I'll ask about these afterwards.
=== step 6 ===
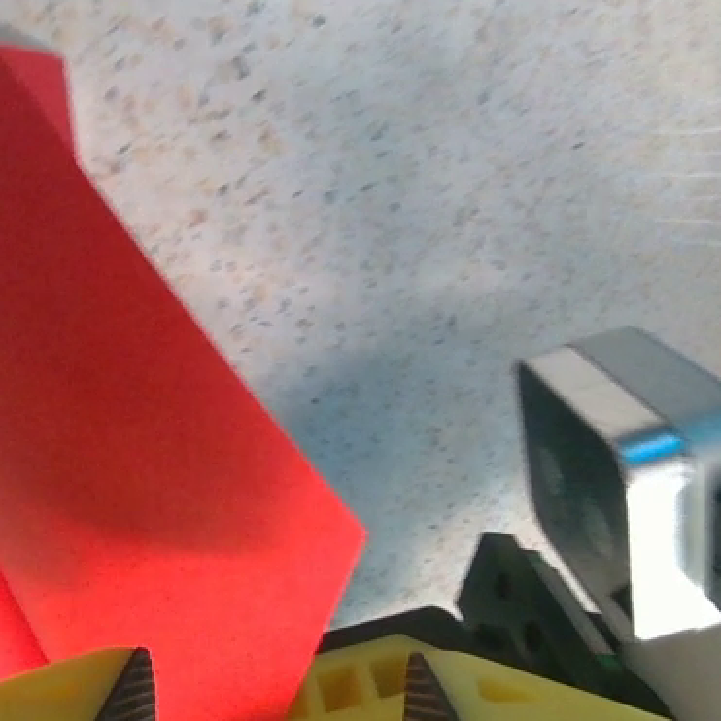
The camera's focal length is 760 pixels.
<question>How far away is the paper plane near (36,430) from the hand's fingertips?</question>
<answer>0.049 metres.</answer>
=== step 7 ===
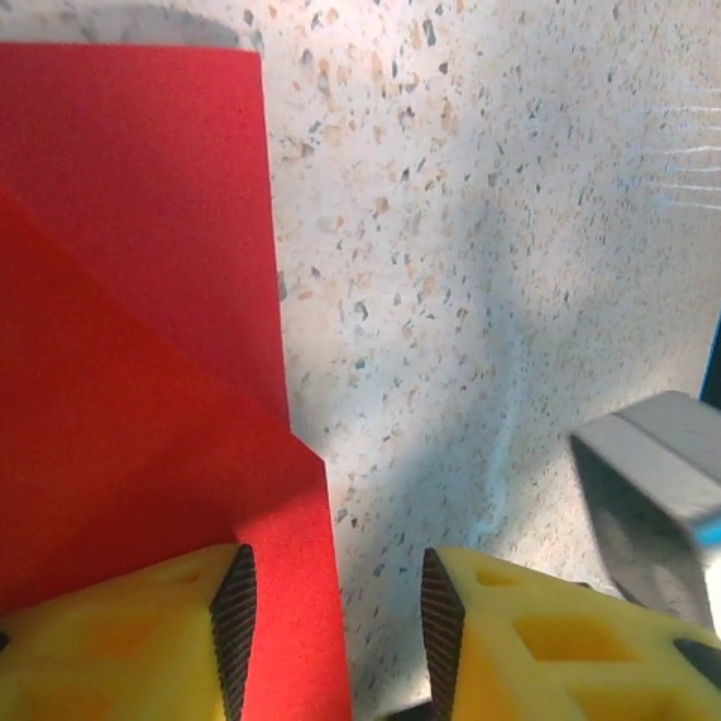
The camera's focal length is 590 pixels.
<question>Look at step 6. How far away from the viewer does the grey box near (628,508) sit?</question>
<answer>0.112 metres.</answer>
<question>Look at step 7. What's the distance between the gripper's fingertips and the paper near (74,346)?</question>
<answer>0.054 metres.</answer>
